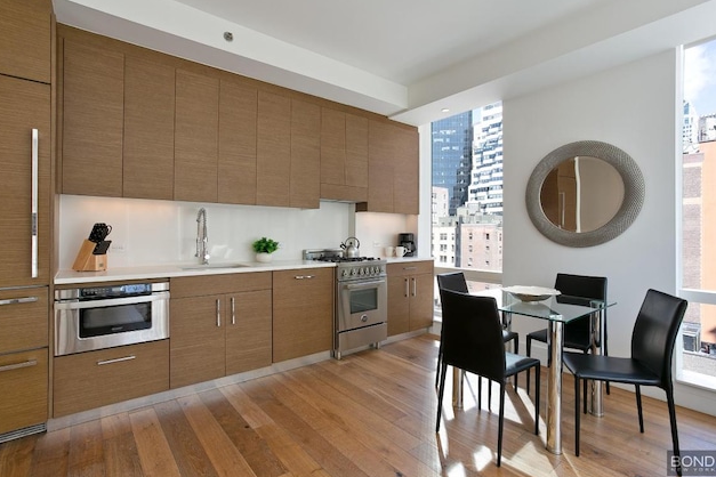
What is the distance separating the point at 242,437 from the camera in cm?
227

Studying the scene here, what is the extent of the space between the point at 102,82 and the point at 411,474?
328cm

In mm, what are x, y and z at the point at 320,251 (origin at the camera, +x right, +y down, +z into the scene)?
(-432, 151, 4191)

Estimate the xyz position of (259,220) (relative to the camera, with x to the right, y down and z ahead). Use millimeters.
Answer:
(-1022, -184, 3804)

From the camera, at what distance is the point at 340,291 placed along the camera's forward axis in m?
3.66

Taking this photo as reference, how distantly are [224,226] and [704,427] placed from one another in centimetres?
401

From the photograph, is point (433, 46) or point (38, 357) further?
point (433, 46)

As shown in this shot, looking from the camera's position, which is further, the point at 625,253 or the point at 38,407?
the point at 625,253

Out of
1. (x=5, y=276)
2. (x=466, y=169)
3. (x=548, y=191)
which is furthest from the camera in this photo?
(x=466, y=169)

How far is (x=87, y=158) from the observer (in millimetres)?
2617

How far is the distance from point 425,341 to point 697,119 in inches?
125

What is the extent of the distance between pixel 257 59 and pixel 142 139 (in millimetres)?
1139

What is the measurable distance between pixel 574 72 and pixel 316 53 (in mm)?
2327

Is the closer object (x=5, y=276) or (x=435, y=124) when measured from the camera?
(x=5, y=276)

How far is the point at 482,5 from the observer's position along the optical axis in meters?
2.72

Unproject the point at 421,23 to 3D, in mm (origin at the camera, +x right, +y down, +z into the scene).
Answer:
(522, -1758, 2983)

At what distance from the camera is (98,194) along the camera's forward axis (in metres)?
2.67

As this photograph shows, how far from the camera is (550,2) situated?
266cm

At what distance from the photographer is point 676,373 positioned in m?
2.80

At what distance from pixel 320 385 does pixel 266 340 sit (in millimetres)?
603

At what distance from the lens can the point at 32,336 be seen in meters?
2.21

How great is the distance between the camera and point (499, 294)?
2899mm

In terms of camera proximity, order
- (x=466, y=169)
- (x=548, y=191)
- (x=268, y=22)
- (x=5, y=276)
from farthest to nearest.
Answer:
(x=466, y=169) → (x=548, y=191) → (x=268, y=22) → (x=5, y=276)
